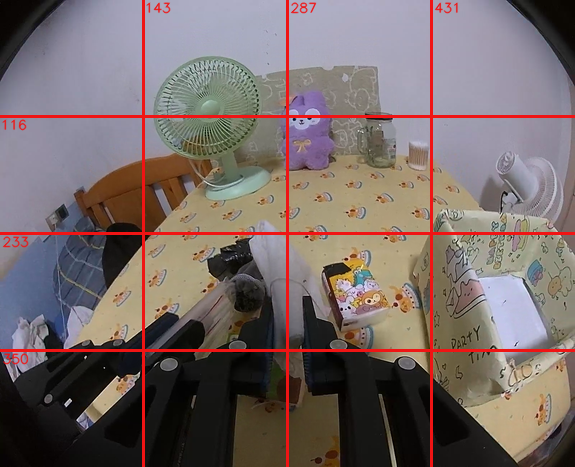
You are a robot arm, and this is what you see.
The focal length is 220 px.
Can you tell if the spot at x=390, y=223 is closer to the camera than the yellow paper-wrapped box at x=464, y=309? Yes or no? No.
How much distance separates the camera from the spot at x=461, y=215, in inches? 6.0 inches.
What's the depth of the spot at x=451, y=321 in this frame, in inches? 4.8 inches.
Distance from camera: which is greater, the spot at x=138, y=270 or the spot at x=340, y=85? The spot at x=340, y=85.
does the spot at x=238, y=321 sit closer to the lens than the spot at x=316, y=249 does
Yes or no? Yes.
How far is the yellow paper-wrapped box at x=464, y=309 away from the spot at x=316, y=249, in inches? 8.4 inches.
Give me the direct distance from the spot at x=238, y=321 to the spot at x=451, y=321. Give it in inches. 7.8 inches.
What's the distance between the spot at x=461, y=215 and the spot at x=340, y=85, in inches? 20.9 inches.
